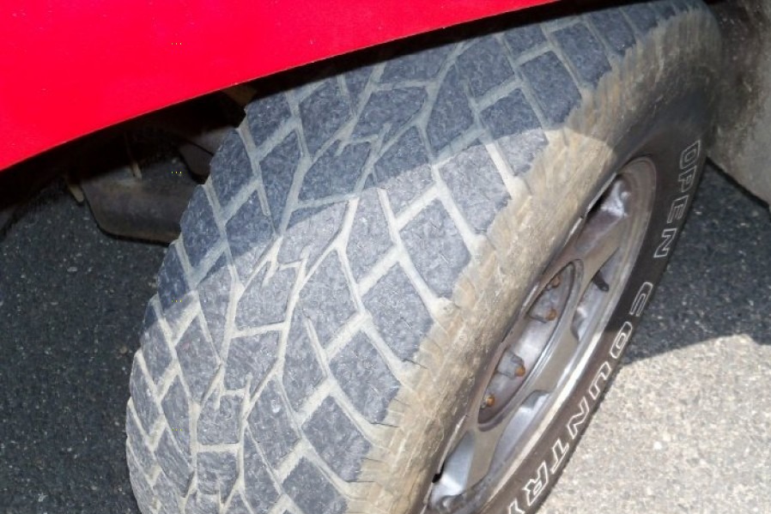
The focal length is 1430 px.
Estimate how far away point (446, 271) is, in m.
1.10
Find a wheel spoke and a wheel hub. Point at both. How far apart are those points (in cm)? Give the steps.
Wheel spoke: pixel (598, 246), depth ≈ 140.8 cm
Wheel hub: pixel (543, 351), depth ≈ 147.0 cm
Gap in the image plane ≈ 11.5 cm
Depth gap = 147.0 - 140.8 = 6.2 cm
Total distance = √(gap in the image plane² + depth gap²) = √(11.5² + 6.2²) = 13.1 cm
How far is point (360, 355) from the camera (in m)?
1.11
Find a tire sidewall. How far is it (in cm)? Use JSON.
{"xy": [561, 438], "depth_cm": 150.2}
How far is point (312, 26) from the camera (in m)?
0.99
